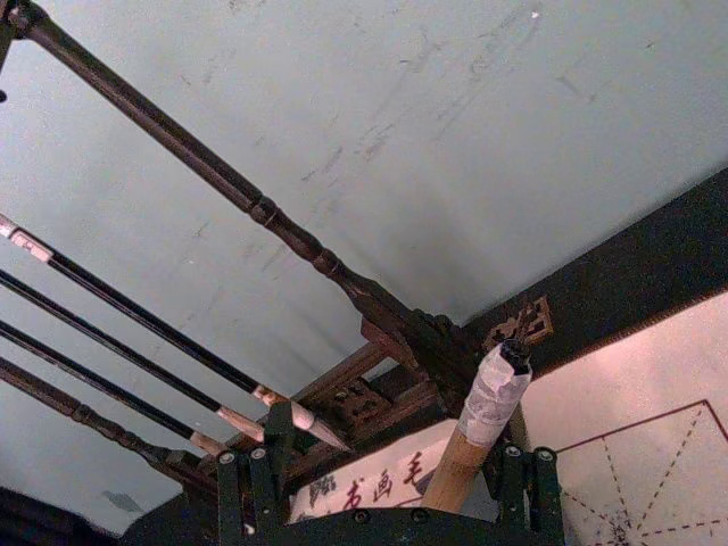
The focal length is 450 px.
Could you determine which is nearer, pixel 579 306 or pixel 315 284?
pixel 579 306

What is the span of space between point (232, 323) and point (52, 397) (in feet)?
0.519

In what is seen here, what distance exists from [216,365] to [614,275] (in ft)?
0.863

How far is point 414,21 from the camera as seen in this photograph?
26.0cm

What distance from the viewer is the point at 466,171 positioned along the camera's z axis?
1.027 feet

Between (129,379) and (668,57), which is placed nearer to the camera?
(668,57)

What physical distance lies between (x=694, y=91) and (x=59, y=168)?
450 millimetres

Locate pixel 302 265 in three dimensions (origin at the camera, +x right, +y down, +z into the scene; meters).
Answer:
(-0.051, -0.007, 0.386)

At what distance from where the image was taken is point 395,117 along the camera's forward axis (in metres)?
0.296

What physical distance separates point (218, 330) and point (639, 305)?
36.5 cm

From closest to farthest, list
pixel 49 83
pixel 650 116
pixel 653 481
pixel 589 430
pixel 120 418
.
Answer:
pixel 653 481 → pixel 589 430 → pixel 650 116 → pixel 49 83 → pixel 120 418

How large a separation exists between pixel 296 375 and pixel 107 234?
0.229 metres

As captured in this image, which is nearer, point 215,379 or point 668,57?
point 668,57

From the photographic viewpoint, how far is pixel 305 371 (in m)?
0.474

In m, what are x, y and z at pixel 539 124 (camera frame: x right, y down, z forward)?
(0.115, -0.096, 0.287)

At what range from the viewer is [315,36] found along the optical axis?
0.892 ft

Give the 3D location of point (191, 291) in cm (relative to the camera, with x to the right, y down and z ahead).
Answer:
(-16.0, 1.7, 42.3)

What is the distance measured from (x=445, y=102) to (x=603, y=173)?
0.118 meters

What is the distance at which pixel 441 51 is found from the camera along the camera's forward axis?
0.879 ft

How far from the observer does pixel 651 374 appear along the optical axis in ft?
0.765

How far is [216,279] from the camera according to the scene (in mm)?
409

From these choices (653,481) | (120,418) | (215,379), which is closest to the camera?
(653,481)

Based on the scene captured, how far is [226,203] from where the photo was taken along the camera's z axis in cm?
35.6
